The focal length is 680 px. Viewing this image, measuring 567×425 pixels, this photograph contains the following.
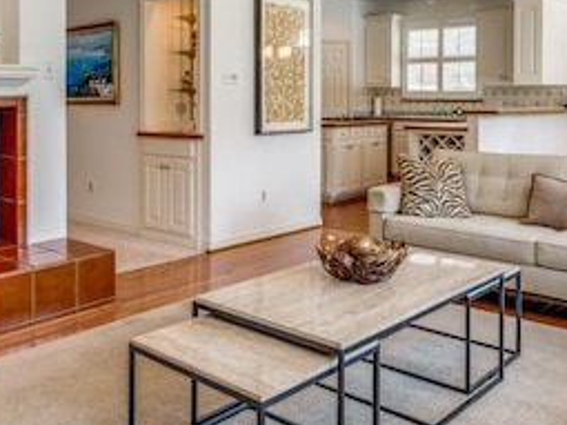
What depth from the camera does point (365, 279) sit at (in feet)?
9.01

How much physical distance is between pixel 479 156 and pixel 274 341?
9.45 feet

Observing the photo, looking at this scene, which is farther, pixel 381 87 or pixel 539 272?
pixel 381 87

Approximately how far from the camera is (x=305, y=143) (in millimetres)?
5860

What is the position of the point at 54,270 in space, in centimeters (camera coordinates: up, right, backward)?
(-29, -120, -353)

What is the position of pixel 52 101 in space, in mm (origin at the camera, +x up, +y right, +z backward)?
(655, -1369, -3845)

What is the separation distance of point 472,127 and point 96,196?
329 centimetres

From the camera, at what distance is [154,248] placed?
5196 millimetres

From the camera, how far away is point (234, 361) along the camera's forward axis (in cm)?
208

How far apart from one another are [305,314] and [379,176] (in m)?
6.29

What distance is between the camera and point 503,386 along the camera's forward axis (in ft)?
9.84

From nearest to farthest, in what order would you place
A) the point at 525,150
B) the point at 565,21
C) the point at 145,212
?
the point at 145,212 < the point at 525,150 < the point at 565,21

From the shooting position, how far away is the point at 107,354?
3.16m

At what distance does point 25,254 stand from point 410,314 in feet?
7.34

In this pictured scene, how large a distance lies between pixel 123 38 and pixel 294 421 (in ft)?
12.9

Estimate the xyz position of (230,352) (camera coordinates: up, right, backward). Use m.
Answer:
(-0.42, -0.17, -2.15)

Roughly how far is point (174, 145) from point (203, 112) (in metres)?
0.40

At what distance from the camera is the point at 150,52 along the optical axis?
5406 millimetres

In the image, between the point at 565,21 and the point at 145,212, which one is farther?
the point at 565,21

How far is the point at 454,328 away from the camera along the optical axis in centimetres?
365

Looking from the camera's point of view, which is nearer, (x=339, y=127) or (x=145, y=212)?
(x=145, y=212)

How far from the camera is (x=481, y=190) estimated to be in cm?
459

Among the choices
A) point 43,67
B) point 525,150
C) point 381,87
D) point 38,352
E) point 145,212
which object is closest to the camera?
point 38,352
